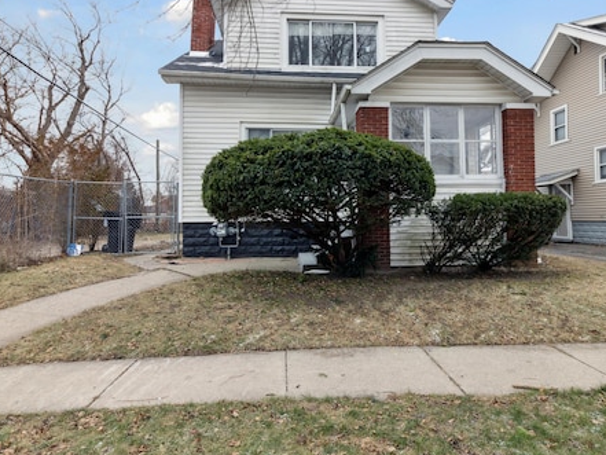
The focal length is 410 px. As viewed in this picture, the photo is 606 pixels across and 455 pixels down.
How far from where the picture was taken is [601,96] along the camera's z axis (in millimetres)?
14069

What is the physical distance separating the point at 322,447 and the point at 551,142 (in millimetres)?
18903

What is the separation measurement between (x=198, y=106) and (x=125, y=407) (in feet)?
25.5

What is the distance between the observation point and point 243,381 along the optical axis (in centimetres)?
341

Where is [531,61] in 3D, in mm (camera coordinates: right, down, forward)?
(9983, -7289, 17148)

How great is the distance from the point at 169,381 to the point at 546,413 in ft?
9.29

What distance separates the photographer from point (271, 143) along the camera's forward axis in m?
5.59

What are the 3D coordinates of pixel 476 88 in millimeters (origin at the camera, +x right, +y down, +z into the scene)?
(3305, -2655, 7534)

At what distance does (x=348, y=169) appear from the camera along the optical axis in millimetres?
5357

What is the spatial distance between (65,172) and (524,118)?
530 inches

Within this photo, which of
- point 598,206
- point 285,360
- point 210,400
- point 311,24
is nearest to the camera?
point 210,400

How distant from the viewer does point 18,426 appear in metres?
2.78

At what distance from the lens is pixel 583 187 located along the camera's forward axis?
1541cm

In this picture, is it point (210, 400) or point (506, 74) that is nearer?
point (210, 400)

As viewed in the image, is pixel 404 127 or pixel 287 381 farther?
pixel 404 127

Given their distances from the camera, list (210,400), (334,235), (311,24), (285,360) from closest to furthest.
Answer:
(210,400), (285,360), (334,235), (311,24)

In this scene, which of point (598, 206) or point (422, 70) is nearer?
point (422, 70)

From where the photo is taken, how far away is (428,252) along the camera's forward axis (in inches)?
296

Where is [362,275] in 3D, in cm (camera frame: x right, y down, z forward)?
(101, 80, 695)

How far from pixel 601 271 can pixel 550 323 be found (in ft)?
13.0

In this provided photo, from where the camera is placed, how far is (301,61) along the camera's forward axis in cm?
1039

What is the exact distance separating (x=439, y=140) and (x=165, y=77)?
20.0 feet

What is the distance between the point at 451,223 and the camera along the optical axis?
21.8 feet
